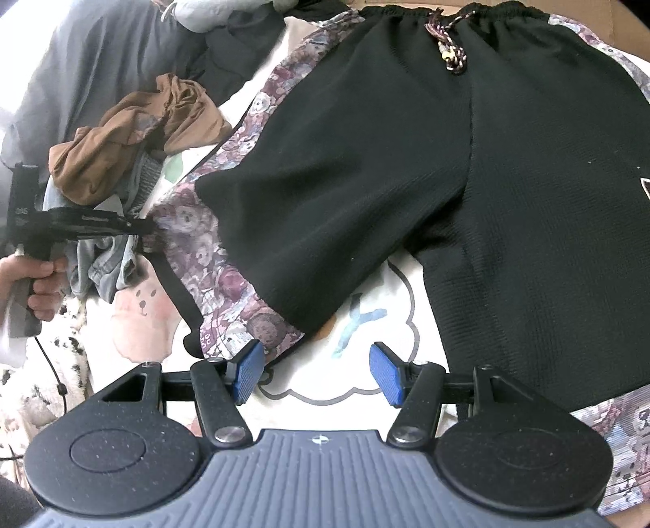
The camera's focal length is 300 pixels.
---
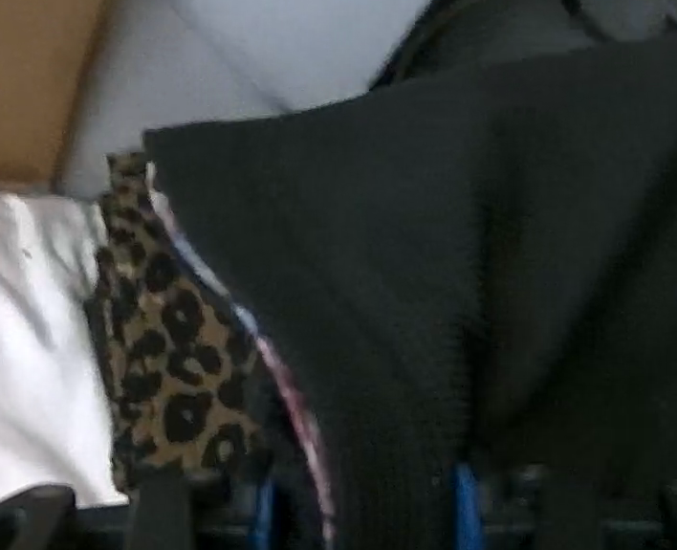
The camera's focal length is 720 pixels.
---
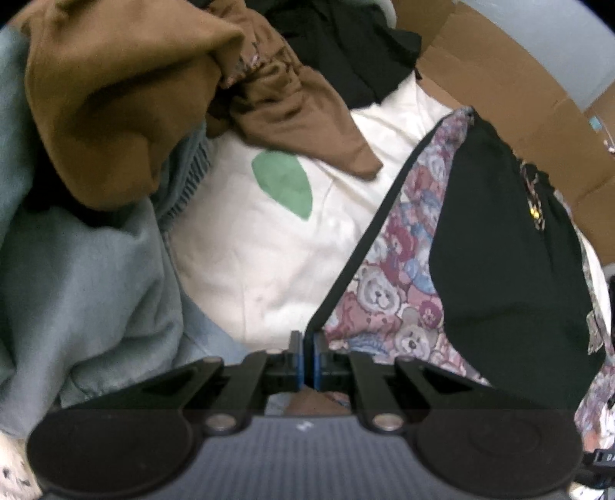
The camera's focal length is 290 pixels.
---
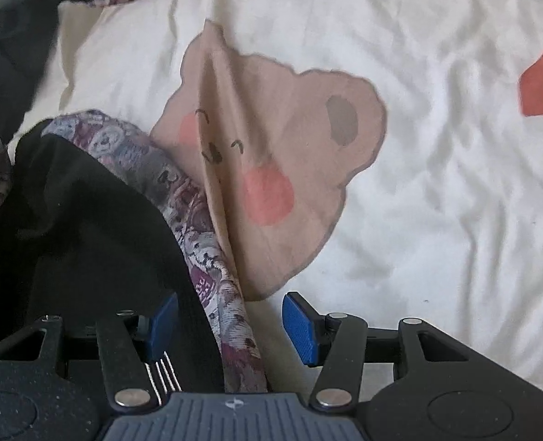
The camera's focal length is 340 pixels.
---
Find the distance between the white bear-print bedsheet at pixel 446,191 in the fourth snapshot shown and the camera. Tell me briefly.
Approximately 17.9 centimetres.
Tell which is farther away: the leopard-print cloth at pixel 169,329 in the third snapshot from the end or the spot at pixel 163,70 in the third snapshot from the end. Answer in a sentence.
The farther one is the spot at pixel 163,70 in the third snapshot from the end.
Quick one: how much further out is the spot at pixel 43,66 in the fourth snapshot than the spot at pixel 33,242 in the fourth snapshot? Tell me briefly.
Roughly 8.1 centimetres farther from the camera.
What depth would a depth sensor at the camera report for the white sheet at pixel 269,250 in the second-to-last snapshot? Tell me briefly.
About 20.8 centimetres.
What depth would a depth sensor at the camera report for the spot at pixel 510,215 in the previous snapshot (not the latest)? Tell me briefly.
Maybe 30.8 centimetres.
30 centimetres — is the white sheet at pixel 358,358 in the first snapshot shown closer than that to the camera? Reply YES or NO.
YES
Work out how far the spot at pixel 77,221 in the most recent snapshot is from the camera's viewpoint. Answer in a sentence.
It's 23.7 centimetres away.
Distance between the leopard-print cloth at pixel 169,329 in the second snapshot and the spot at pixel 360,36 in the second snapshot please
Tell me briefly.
roughly 23.6 centimetres
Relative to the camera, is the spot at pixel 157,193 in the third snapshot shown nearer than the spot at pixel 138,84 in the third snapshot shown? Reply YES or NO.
NO
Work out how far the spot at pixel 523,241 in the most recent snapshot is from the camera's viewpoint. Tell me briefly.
Roughly 15.6 centimetres.
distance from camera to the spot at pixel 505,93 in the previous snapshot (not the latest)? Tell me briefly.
Estimated at 38.8 centimetres.
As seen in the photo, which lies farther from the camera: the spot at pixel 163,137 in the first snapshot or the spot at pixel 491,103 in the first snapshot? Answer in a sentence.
It would be the spot at pixel 163,137 in the first snapshot.
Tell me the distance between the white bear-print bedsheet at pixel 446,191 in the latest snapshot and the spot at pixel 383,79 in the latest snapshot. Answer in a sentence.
It's about 8.7 centimetres.
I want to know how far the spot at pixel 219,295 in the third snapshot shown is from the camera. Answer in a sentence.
The camera is 19.2 centimetres from the spot at pixel 219,295 in the third snapshot shown.
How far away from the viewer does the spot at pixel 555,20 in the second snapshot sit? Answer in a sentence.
I'd estimate 65.2 centimetres.
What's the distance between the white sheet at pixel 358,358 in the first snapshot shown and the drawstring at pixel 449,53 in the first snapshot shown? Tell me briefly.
About 31.5 centimetres, straight-line.
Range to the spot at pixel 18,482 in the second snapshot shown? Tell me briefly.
Estimated at 31.6 centimetres.
